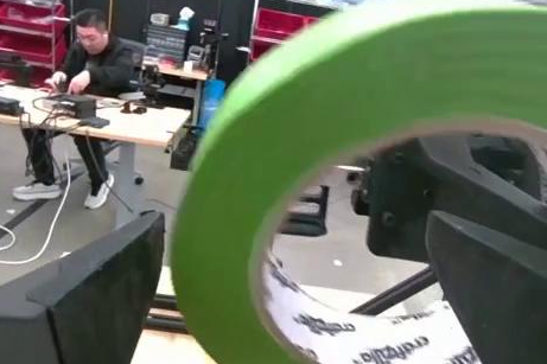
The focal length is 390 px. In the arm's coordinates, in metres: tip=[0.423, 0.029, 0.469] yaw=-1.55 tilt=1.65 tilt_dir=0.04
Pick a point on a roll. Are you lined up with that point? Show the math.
Roll: at (240, 187)
Spot straight below the gripper: (288, 291)
Gap right in the picture ≈ -0.018 m
Gap up in the picture ≈ -0.029 m, after correcting for the viewing angle (in raw pixels, the point is above the landing spot)
Picture right, in the arm's axes = (cos(yaw), sin(yaw)) = (cos(-1.55), sin(-1.55)) = (0.021, -1.000)
Picture up, in the arm's axes = (-sin(yaw), cos(yaw)) = (1.000, 0.021)
Move = gap right × picture right + gap up × picture up = -0.018 × (0.021, -1.000) + (-0.029) × (1.000, 0.021) = (-0.029, 0.017) m
Target = tip + move = (0.423, 0.029) + (-0.029, 0.017) = (0.394, 0.046) m
Length of the move = √((-0.029)² + 0.017²) = 0.034 m
Lined up (within 0.02 m)? 0.034 ≥ 0.02, so no
